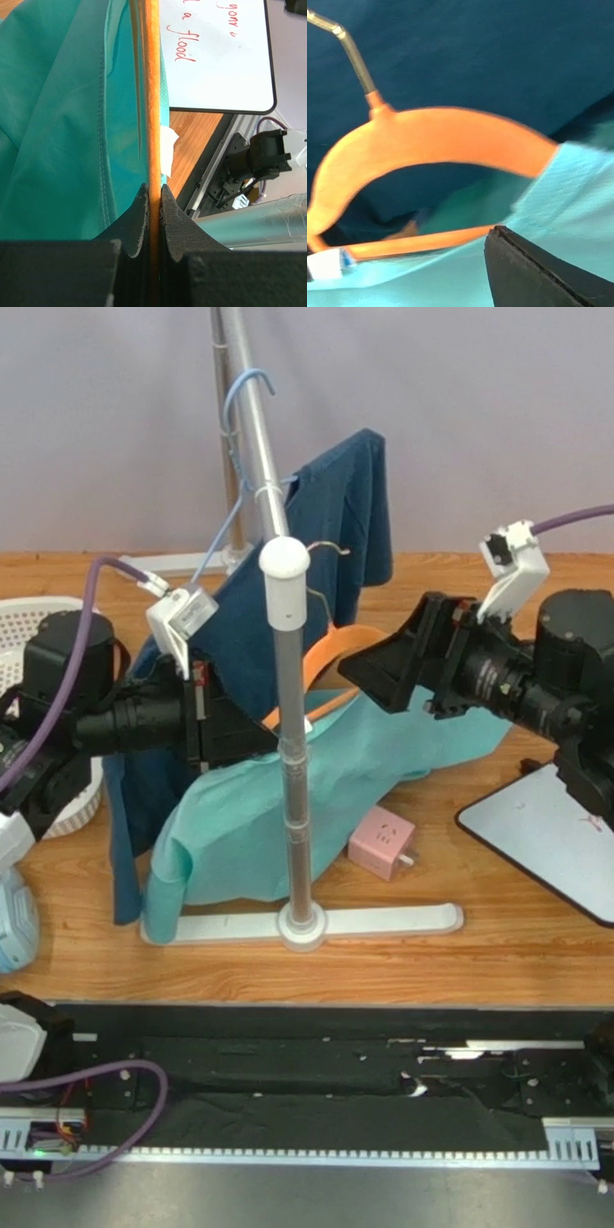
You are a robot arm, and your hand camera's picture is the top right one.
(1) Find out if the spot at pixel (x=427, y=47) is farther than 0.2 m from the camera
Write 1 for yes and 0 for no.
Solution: 1
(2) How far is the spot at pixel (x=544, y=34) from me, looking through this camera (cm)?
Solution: 29.5 cm
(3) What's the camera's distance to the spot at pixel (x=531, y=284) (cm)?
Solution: 10.6 cm
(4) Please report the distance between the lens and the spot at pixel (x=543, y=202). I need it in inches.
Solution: 7.0 in
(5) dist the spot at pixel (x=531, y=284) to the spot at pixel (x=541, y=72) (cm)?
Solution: 23.5 cm
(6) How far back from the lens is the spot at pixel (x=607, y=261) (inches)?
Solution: 7.7 in
